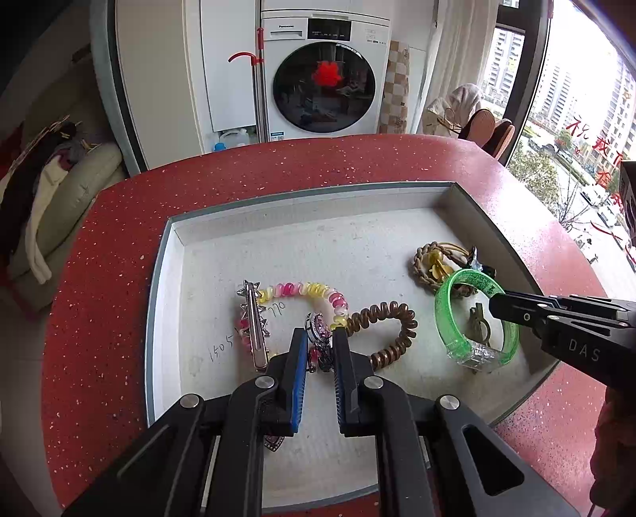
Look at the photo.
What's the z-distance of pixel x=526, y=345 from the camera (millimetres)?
~150 millimetres
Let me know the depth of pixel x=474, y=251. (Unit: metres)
~0.18 metres
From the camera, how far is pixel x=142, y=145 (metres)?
~0.67 metres
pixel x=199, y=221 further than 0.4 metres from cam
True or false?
false
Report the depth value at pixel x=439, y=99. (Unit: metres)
~0.75 metres
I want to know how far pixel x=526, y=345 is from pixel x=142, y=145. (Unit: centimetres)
~116 centimetres
